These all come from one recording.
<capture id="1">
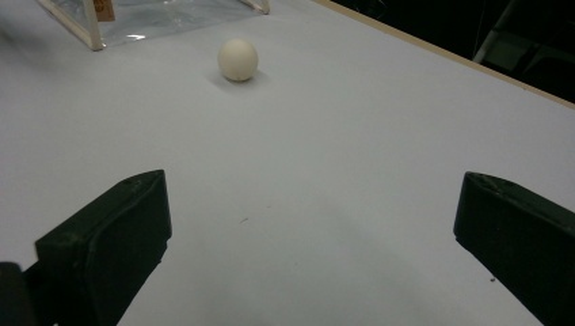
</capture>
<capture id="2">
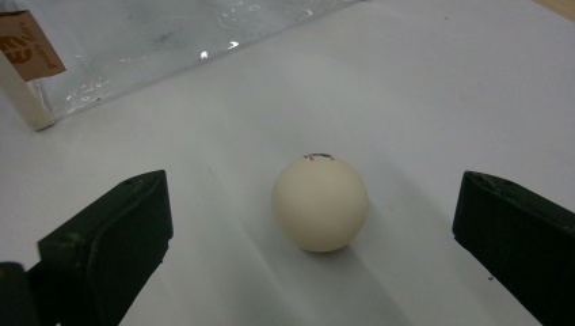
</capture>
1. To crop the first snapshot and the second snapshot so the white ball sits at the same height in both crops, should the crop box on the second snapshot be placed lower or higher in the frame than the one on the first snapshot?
Lower.
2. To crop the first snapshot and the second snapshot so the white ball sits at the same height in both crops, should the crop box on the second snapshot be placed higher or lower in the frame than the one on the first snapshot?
Lower.
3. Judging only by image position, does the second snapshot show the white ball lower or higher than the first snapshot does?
Lower.
